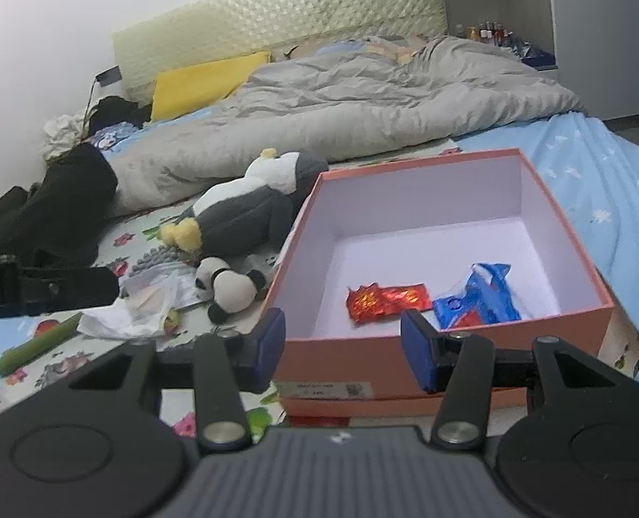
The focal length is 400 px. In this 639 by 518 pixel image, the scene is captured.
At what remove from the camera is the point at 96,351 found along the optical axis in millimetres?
553

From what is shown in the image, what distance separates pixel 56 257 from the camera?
71.3cm

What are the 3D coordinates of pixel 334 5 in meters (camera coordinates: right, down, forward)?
(0.060, -1.285, 1.733)

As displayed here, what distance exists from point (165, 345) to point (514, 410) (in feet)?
1.49

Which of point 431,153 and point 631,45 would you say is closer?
point 431,153

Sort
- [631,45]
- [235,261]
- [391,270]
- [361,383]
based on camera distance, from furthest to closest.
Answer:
[631,45]
[235,261]
[391,270]
[361,383]

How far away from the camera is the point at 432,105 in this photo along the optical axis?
85.8 centimetres

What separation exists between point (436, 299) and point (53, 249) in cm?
75.7

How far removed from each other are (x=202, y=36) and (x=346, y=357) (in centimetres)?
203.3

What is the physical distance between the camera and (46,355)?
565 millimetres

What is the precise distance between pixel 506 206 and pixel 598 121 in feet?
1.65

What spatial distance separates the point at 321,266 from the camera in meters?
0.55

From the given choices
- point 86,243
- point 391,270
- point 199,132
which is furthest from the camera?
point 199,132

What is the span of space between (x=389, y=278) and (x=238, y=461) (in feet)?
1.64

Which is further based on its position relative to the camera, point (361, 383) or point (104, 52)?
point (104, 52)

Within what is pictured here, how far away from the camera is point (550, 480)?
0.140 feet

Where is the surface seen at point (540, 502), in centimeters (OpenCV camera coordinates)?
(2.8, 3.3, 4.0)

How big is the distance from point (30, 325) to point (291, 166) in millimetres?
622

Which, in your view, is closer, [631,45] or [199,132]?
[199,132]

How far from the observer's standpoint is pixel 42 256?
713 millimetres

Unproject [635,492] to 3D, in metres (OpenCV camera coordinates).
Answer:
(0.043, 0.034, 0.035)

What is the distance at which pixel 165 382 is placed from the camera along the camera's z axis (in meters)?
0.09

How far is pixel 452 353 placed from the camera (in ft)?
0.31
